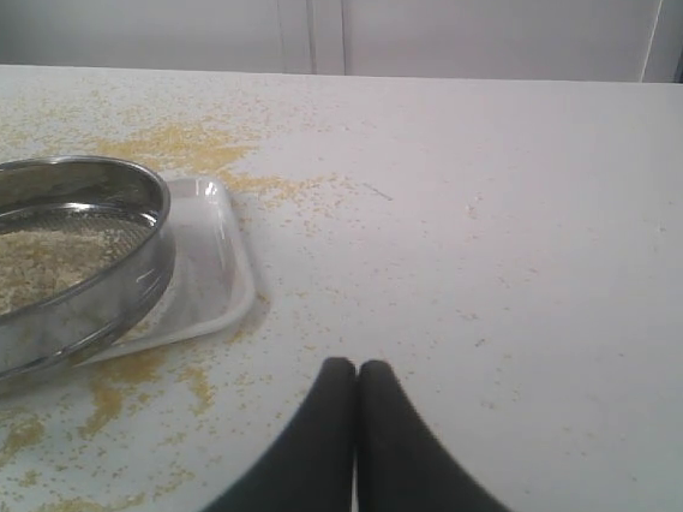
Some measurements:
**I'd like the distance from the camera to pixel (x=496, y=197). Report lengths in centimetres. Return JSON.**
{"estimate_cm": 47.5}

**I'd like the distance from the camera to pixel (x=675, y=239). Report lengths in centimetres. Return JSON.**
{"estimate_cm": 41.8}

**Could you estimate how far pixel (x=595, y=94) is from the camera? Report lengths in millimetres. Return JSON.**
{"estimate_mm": 622}

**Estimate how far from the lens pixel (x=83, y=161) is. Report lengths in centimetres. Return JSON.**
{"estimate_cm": 44.3}

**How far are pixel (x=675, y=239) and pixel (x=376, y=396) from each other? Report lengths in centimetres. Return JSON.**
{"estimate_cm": 39.5}

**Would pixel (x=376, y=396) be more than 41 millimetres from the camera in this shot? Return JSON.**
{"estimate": true}

